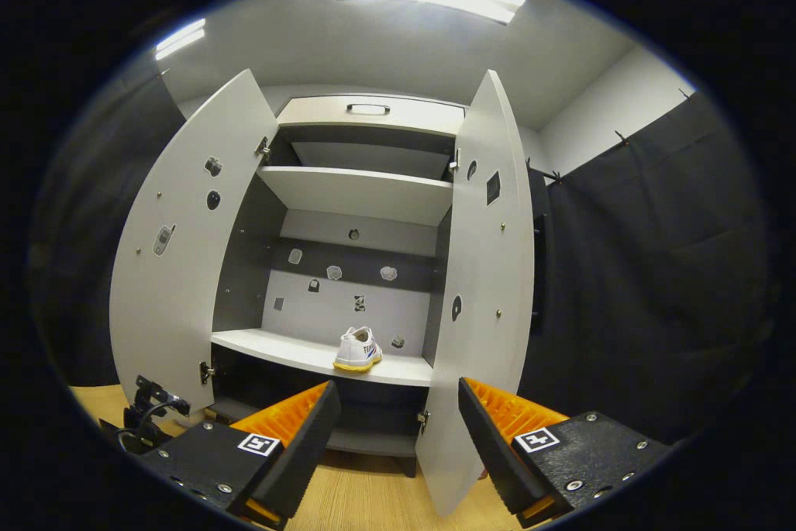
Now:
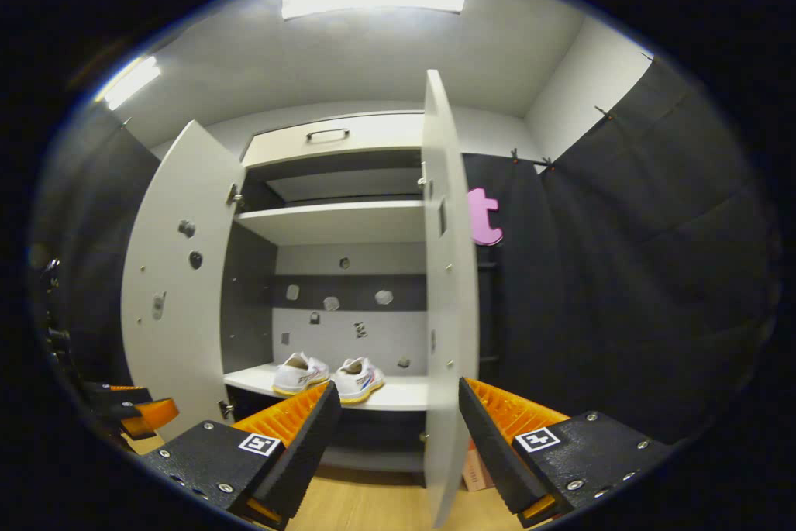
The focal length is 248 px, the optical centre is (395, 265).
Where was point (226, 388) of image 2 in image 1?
[211, 347]
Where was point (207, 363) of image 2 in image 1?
[197, 314]
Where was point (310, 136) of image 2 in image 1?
[350, 106]
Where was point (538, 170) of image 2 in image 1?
[546, 181]
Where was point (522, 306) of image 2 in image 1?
hidden
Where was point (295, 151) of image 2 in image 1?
[333, 117]
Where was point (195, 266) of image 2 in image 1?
[211, 206]
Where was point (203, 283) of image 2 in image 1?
[214, 226]
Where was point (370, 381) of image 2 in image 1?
[373, 351]
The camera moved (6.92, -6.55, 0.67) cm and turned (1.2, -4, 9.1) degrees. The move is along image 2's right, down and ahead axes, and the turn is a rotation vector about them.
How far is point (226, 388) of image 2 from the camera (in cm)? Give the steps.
In image 1: (211, 347)
Lens distortion: too large to triangulate
Depth ≈ 44.3 cm
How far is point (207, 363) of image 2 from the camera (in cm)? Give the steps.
In image 1: (197, 314)
Lens distortion: too large to triangulate
Depth ≈ 39.9 cm
